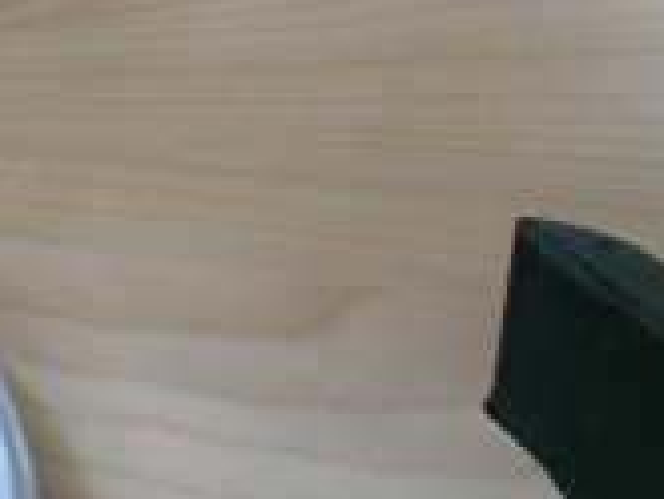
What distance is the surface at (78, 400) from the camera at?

Seen from the camera, the surface at (78, 400) lies at a depth of 17.7cm.

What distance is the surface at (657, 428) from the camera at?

Seen from the camera, the surface at (657, 428) lies at a depth of 8.1cm.

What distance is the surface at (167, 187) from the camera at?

Seen from the camera, the surface at (167, 187) lies at a depth of 20.6cm.

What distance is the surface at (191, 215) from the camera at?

Seen from the camera, the surface at (191, 215) lies at a depth of 20.0cm.

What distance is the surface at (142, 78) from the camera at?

Seen from the camera, the surface at (142, 78) lies at a depth of 23.1cm.

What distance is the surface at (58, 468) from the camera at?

Seen from the camera, the surface at (58, 468) lies at a depth of 16.9cm.

